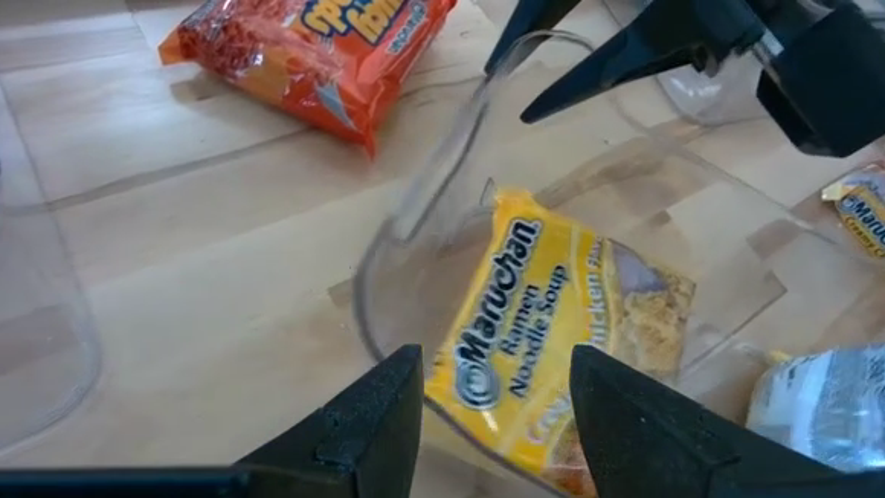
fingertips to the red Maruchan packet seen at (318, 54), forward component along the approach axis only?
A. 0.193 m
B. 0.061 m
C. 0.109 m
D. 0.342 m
A
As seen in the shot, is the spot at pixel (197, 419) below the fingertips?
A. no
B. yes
B
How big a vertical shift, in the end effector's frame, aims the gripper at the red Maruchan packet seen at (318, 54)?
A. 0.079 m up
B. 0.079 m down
A
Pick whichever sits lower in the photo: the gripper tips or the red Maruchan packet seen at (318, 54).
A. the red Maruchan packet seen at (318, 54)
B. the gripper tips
B
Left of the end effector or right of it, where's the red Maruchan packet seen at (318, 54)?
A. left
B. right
A
